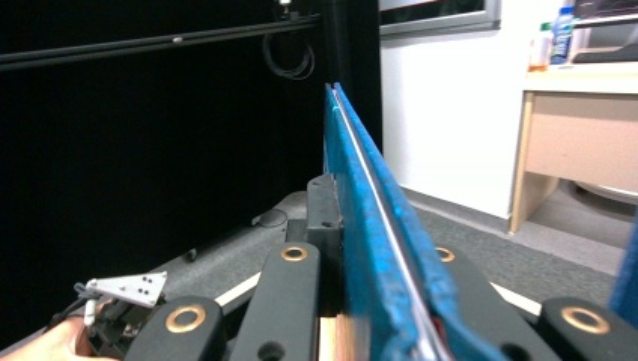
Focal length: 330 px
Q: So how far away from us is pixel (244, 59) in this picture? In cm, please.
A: 144cm
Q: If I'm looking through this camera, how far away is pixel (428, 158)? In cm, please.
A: 175cm
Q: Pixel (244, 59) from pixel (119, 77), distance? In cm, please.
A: 51cm
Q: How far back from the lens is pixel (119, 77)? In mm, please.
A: 1142mm
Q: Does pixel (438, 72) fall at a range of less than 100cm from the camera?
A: No
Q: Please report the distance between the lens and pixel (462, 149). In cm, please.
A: 157cm
